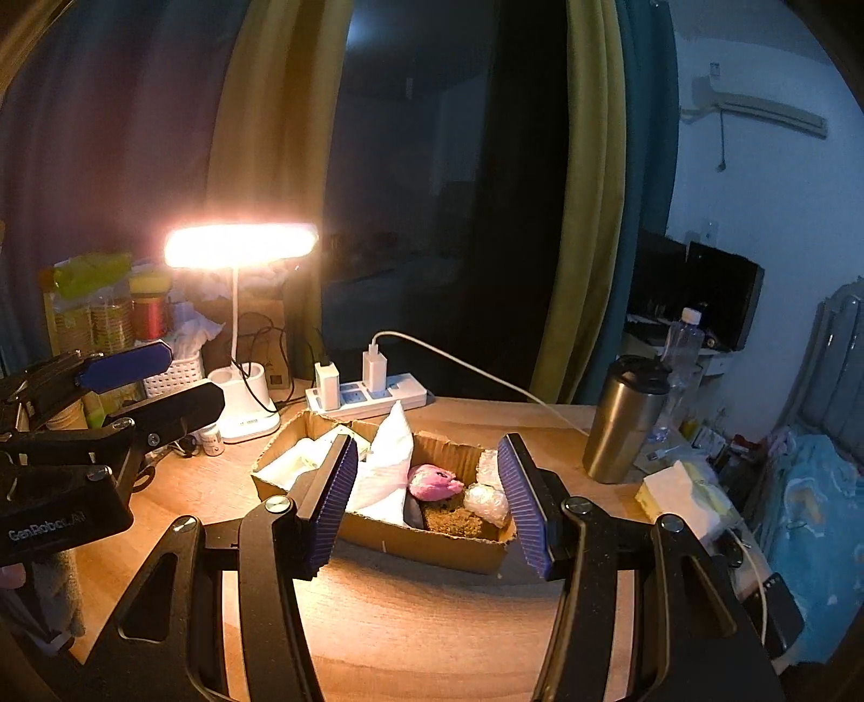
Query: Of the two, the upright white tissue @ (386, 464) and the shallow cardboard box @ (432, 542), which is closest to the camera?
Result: The shallow cardboard box
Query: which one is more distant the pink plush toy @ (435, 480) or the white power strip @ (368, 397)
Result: The white power strip
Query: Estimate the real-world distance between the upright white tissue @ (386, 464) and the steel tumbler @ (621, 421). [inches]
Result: 10.9 in
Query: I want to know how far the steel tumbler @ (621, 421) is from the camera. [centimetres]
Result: 34.5 cm
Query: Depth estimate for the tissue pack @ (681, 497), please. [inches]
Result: 10.9 in
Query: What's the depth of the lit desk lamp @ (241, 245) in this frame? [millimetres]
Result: 261 mm
